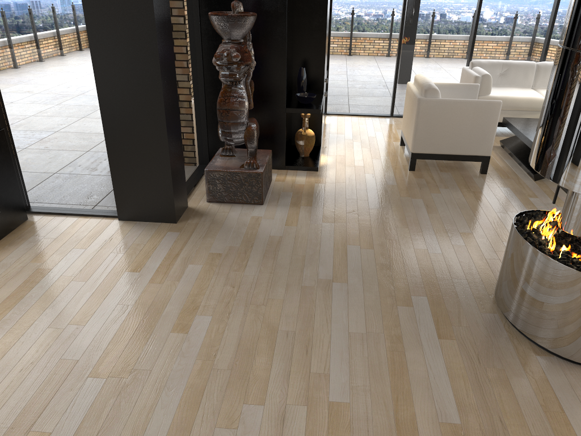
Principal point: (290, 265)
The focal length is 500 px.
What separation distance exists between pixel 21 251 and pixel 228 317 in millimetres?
1754

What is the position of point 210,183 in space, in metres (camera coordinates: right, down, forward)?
(-0.70, -0.72, 4.39)

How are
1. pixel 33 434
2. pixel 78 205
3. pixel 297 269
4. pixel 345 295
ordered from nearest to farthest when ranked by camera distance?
1. pixel 33 434
2. pixel 345 295
3. pixel 297 269
4. pixel 78 205

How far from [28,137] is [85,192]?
1.90 ft

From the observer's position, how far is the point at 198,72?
15.9ft

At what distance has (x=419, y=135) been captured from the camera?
5.13 metres

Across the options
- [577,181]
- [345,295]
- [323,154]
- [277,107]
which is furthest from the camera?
[323,154]

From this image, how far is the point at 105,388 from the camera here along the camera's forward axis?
95.8 inches

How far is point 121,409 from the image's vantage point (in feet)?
7.60

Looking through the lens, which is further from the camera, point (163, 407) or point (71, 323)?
point (71, 323)

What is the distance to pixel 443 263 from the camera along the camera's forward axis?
358 centimetres

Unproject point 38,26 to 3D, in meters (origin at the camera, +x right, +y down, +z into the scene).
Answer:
(-1.77, -1.69, 3.52)

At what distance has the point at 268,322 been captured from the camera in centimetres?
293

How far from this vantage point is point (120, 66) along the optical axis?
3.51m

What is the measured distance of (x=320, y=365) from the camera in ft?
8.56

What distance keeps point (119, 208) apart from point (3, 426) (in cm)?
218

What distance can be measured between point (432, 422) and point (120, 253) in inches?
96.4

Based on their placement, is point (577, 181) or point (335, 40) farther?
point (335, 40)

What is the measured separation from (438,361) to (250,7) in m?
3.62

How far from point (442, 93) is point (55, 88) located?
13.5 feet

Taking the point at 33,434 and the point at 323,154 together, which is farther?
the point at 323,154

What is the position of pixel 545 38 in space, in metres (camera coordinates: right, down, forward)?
(3.46, -3.08, 6.79)

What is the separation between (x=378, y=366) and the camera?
103 inches
